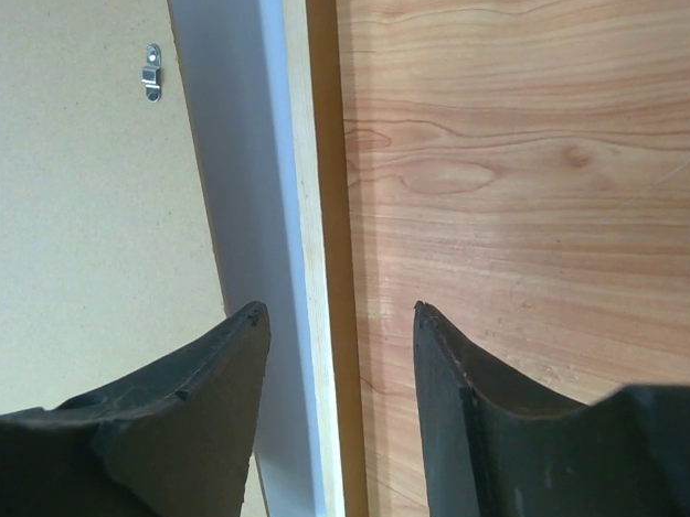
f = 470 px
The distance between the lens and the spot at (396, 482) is 25.7 cm.
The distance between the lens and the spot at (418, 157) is 20.7 cm.
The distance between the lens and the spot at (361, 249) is 23.9 cm.
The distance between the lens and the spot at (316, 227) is 23.2 cm.
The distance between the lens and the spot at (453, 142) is 19.6 cm.
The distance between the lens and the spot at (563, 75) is 16.4 cm.
